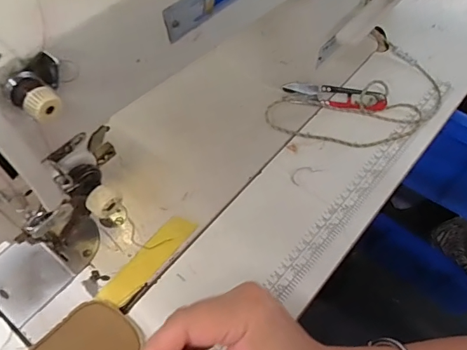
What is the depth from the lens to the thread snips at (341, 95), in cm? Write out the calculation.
Opposite edges: (282, 89), (388, 103)
Actual span parallel to the image plane ≈ 11.4 cm
Span in the image = √((388 - 282)² + (103 - 89)²) = 107 px
Focal length ≈ 440 px
Depth = focal length × actual span / span in the image = 440 × 11.4 / 107 = 46.9 cm
